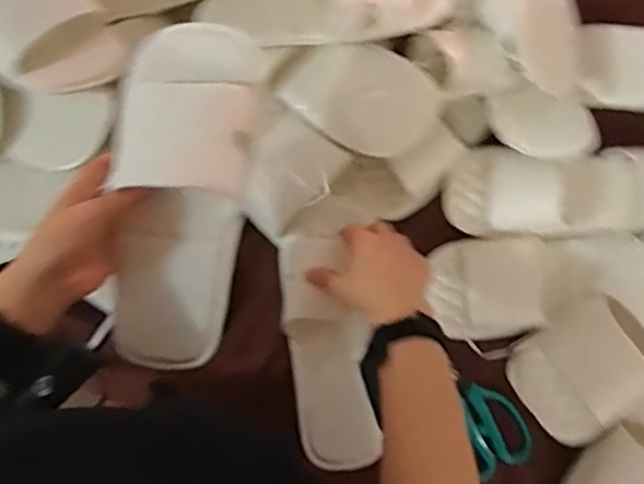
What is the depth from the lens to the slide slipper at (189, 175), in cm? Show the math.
Opposite edges: (203, 23), (155, 369)
Real span across the line of sight ≈ 29.0 cm
Apparent span = sqrt((203 - 155)^2 + (369 - 23)^2) = 349 px
Focal length ≈ 650 px
Distance from the camera = focal length * real span / apparent span = 650 * 29.0 / 349 = 54.0 cm
